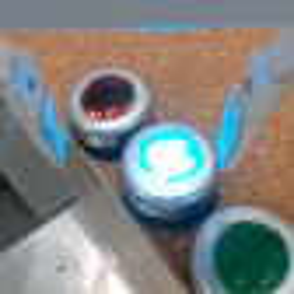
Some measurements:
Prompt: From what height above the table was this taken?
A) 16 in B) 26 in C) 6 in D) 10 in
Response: D)

